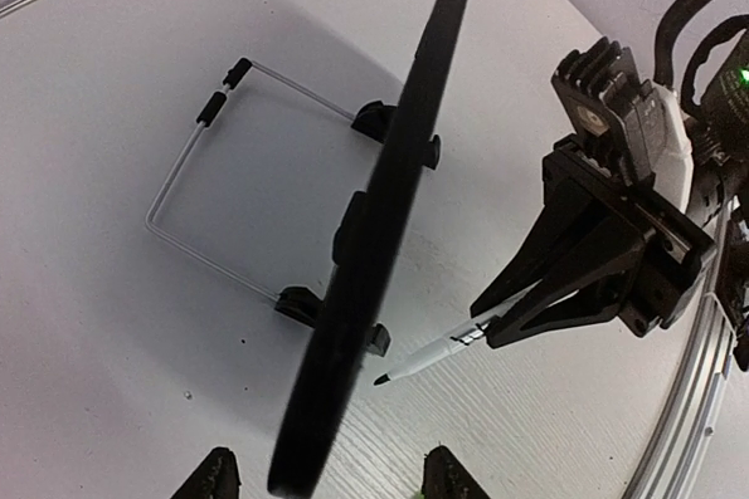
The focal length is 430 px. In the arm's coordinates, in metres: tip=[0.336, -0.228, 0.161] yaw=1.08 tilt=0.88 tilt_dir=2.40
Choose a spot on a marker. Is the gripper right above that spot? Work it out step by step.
Marker: pixel (453, 342)
Spot straight below the gripper: (257, 435)
Error right in the image ~ 0.074 m
Error up in the image ~ 0.044 m
Image right, in the arm's axes = (cos(yaw), sin(yaw)) = (cos(1.08), sin(1.08)) = (0.471, 0.882)
Image up, in the arm's axes = (-sin(yaw), cos(yaw)) = (-0.882, 0.471)
Move = error right * image right + error up * image up = 0.074 * (0.471, 0.882) + 0.044 * (-0.882, 0.471) = (-0.004, 0.086) m
Target = tip + move = (0.336, -0.228) + (-0.004, 0.086) = (0.332, -0.142) m
Length of the move = sqrt((-0.004)**2 + 0.086**2) = 0.086 m
Lined up (within 0.02 m)? 0.086 >= 0.02, so no
